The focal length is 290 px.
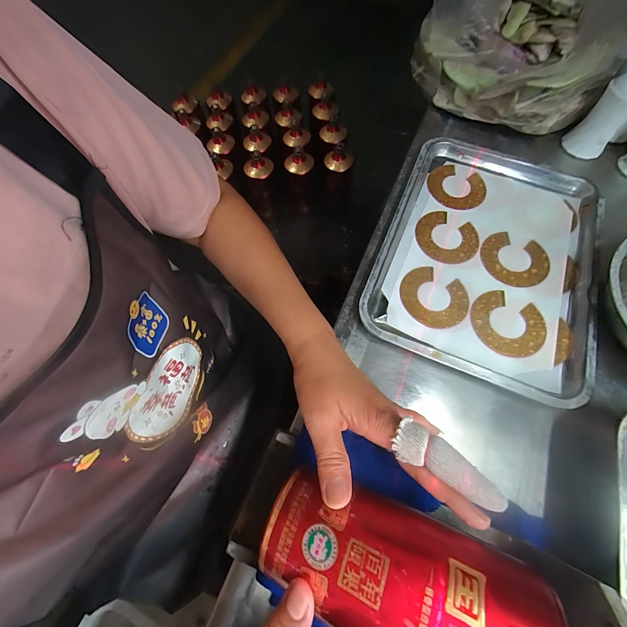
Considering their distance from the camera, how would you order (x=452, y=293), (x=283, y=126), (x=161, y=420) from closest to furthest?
(x=161, y=420) < (x=452, y=293) < (x=283, y=126)

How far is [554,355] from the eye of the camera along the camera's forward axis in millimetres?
330

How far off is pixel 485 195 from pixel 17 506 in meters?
0.560

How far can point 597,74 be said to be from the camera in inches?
16.14

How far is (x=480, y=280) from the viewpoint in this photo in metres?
0.371

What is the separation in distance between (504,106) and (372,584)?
59.6cm

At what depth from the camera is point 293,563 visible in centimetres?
17.9

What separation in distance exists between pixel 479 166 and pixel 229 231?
0.399m

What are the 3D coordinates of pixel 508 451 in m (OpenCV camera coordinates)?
(0.204, 0.144, 0.301)

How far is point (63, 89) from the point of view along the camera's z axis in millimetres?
161

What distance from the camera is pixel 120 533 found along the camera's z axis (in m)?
0.235

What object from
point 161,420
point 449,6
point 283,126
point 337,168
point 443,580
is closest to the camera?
point 443,580

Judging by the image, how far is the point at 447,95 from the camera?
47.6cm

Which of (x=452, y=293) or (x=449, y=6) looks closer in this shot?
(x=452, y=293)

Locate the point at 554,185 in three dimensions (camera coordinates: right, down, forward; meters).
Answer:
(0.357, -0.189, 0.426)

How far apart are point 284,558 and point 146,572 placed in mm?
231

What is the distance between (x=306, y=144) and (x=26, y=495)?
32.15 inches

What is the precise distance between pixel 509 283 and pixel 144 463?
43.6 centimetres

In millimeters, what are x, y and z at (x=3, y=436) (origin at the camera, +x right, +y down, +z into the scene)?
(-142, 56, 132)

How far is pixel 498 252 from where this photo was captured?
38.5cm

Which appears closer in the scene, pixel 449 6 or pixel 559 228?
pixel 559 228

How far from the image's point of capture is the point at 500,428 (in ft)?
1.014

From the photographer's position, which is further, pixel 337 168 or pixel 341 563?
pixel 337 168
